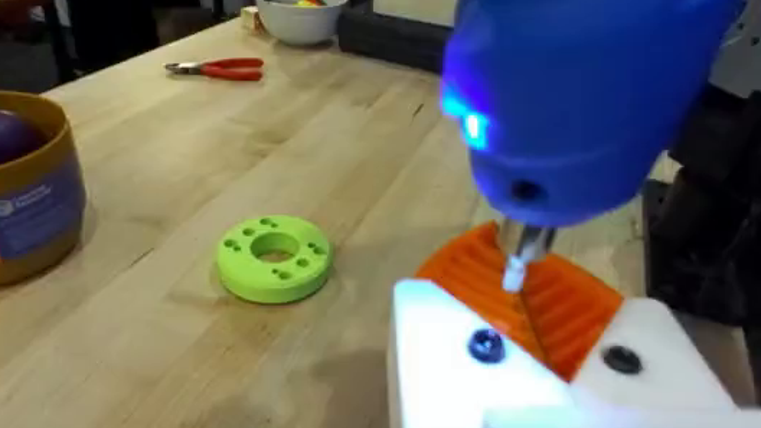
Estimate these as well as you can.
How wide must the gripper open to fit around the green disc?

The green disc is roughly 86 millimeters across.

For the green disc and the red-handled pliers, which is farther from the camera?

Of the green disc and the red-handled pliers, the more remote from the camera is the red-handled pliers.

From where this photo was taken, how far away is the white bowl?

The photo places the white bowl at a depth of 819 millimeters.

